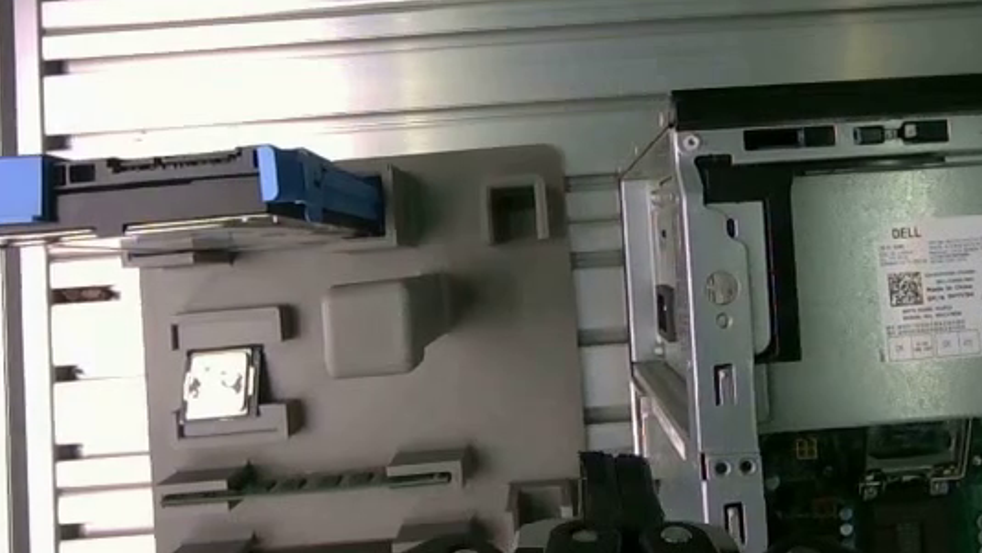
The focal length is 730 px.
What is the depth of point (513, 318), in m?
0.364
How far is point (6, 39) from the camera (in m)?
0.374
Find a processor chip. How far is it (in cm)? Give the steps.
Pixel: (221, 375)
Edges: (184, 386), (253, 382)
Span in pixels = √((253 - 184)² + (386 - 382)²) = 69 px
Physical span ≈ 3.4 cm
Depth = focal length · physical span / span in pixels = 730 · 3.4 / 69 = 36.0 cm
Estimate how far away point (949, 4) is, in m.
0.383
